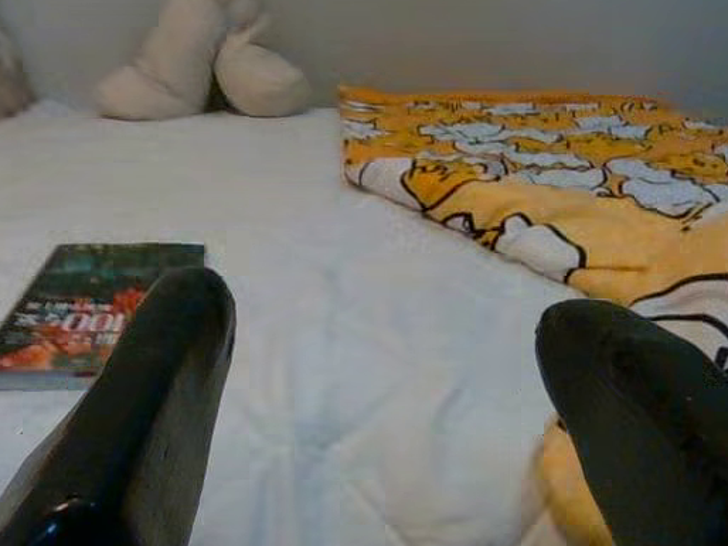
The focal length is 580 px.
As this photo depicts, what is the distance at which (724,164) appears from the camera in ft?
2.753

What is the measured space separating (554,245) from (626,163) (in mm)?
405

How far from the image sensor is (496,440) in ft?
1.136

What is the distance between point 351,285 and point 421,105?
87.5 cm

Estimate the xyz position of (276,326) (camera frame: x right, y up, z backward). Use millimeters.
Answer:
(-67, -41, -442)

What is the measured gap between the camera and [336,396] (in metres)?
0.374

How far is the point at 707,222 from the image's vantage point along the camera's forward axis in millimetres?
443

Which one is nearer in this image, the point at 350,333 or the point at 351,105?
the point at 350,333

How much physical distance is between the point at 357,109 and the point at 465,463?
1.011m

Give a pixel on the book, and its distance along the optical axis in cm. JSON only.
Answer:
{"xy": [87, 310], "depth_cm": 44.0}

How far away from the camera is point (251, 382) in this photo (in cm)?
38.1

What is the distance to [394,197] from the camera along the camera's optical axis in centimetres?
70.7

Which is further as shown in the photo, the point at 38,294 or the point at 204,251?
the point at 204,251

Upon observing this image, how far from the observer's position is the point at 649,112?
1.216 m

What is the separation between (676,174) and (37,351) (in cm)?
78.8

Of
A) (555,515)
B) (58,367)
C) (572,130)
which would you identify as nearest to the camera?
(555,515)

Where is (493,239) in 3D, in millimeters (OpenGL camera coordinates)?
(128, 33, -578)

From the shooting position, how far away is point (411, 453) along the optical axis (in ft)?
1.115
